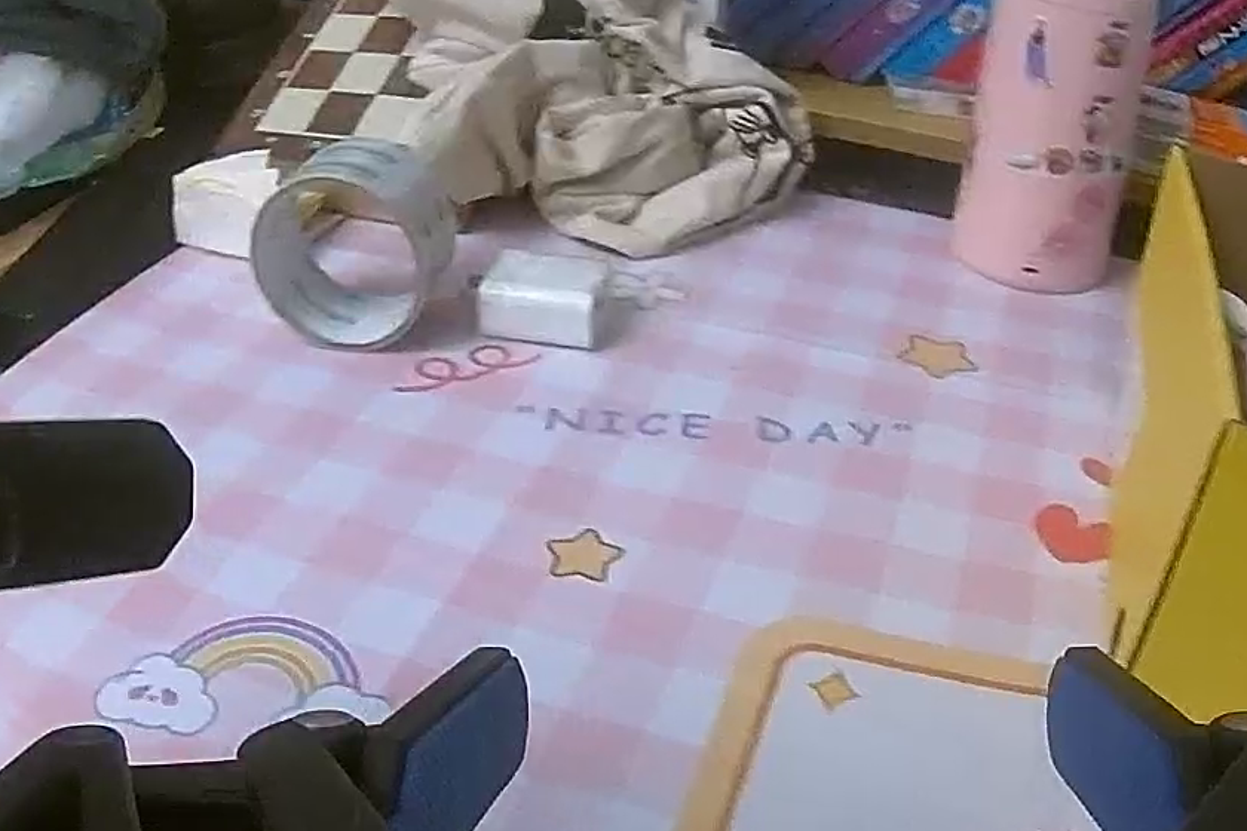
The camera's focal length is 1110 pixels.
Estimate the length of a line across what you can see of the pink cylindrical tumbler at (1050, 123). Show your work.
Actual span ~ 8.1 cm
Edges: (974, 109), (1133, 138)
Apparent span = sqrt((1133 - 974)**2 + (138 - 109)**2) = 162 px
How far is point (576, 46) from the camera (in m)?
0.536
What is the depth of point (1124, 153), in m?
0.528
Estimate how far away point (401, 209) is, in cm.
42.1
